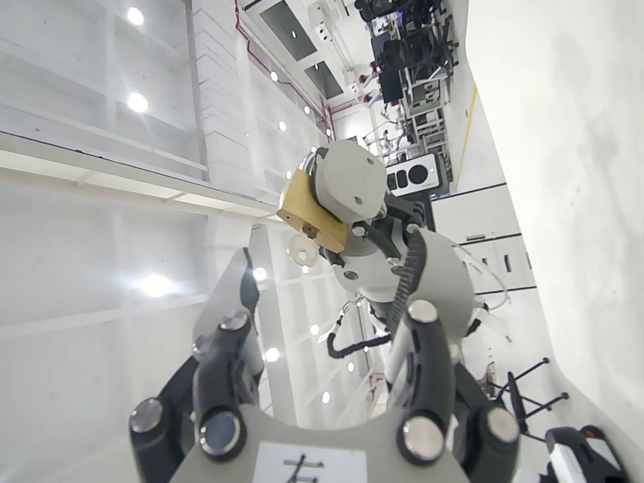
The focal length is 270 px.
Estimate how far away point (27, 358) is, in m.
2.087
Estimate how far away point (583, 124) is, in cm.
26.2
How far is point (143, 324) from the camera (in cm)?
311.7
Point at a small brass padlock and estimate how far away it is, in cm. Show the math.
Location: (309, 212)
Opposite edges: (284, 189), (347, 232)
Span in pixels = sqrt((347 - 284)^2 + (232 - 189)^2) = 76 px
Actual span: about 6.2 cm
Distance from the camera = focal length * actual span / span in pixels = 270 * 6.2 / 76 = 22.0 cm
